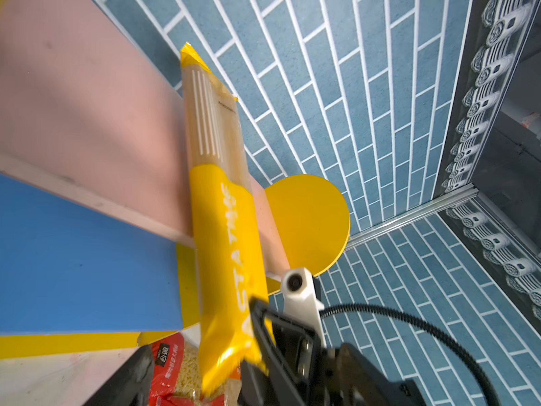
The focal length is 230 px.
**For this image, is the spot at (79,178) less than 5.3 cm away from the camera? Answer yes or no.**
No.

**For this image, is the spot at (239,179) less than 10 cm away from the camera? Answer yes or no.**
No.

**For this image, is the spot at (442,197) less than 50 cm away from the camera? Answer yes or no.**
No.

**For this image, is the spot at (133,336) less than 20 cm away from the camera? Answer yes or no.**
No.

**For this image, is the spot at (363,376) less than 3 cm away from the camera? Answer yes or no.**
No.

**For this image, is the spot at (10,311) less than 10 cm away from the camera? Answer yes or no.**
No.

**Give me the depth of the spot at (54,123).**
11.3 cm.

